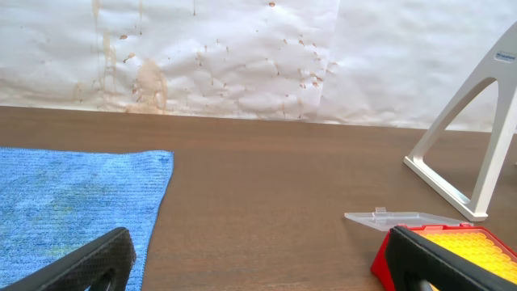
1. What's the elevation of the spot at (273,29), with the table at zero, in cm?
20.0 cm
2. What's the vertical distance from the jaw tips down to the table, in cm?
17.1 cm
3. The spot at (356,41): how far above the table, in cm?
19.5 cm
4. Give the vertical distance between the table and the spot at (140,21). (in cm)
18.8 cm
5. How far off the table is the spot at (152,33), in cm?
16.8 cm
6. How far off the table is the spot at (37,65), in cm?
8.7 cm
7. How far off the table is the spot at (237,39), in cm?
17.2 cm
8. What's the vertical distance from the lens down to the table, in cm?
24.9 cm
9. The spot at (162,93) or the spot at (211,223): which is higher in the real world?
the spot at (162,93)
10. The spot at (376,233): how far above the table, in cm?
0.0 cm
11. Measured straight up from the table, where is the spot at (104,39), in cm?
14.8 cm
